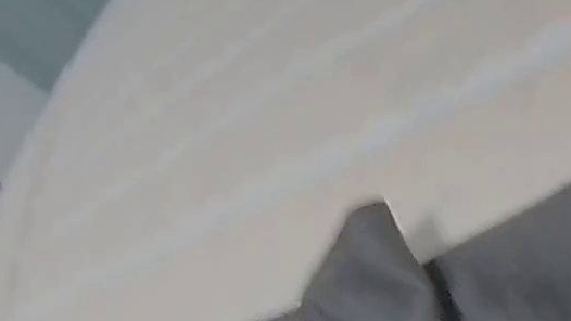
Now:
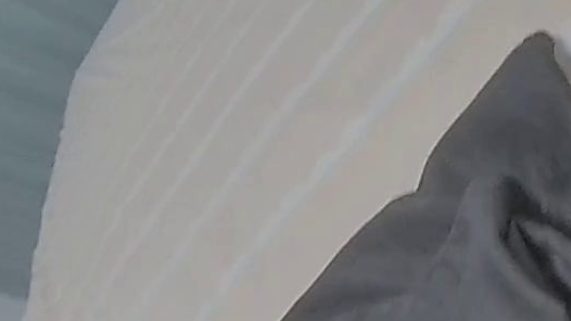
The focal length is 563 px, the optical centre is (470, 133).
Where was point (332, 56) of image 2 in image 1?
[397, 17]
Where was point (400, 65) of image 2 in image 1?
[466, 71]
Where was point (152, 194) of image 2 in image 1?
[171, 75]
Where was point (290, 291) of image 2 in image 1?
[237, 282]
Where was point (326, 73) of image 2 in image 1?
[382, 34]
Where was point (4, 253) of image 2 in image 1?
[56, 49]
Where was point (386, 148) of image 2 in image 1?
[406, 174]
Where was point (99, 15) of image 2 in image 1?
out of view
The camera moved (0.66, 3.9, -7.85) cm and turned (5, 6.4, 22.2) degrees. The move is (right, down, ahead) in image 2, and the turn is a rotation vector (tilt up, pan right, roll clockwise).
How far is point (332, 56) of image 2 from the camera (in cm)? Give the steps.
Match in image 1: (397, 17)
Lens distortion: small
With the camera's turn undone = (397, 17) rotated by (-5, -6.4, -22.2) degrees = (305, 113)
Disparity in y = 113 - 56 = 57 px
Pixels from centre = 113 - 133 = -20 px
Depth = (focal length * move down - pixels from centre * move ahead) / disparity = (563 * 3.9 - (-20) * (-7.85)) / 57 = (2195.7 - 157) / 57 = 2038.7 / 57 = 35.8 cm
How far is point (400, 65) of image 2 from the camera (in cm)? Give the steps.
Match in image 1: (466, 71)
Lens distortion: small
With the camera's turn undone = (466, 71) rotated by (-5, -6.4, -22.2) degrees = (391, 137)
Disparity in y = 137 - 65 = 72 px
Pixels from centre = 137 - 133 = 4 px
Depth = (focal length * move down - pixels from centre * move ahead) / disparity = (563 * 3.9 - 4 * (-7.85)) / 72 = (2195.7 - (-31.4)) / 72 = 2227.1 / 72 = 30.9 cm
